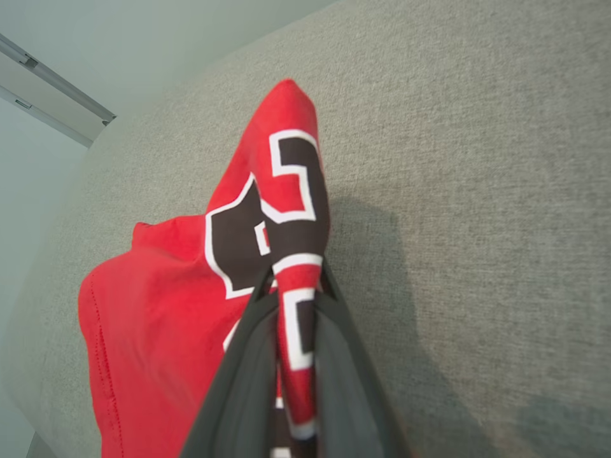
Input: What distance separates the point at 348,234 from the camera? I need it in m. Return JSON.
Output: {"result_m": 0.164}
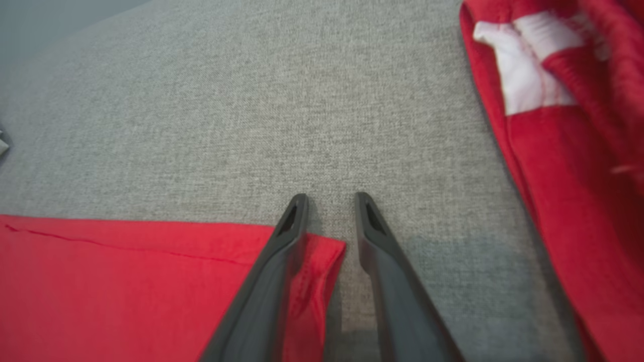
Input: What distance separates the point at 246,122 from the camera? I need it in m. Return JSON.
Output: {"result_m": 0.115}
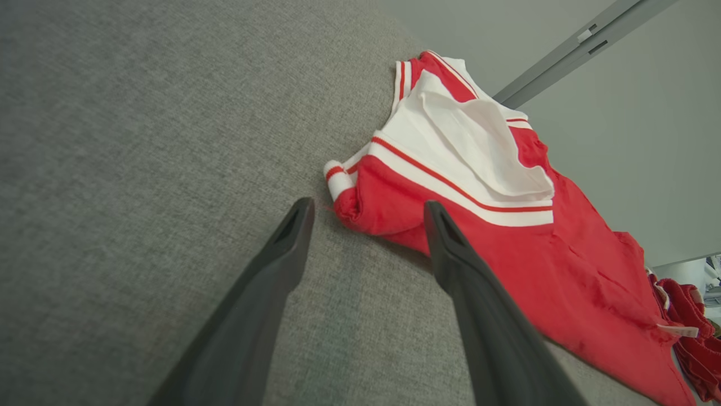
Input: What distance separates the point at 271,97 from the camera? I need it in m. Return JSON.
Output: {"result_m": 0.133}
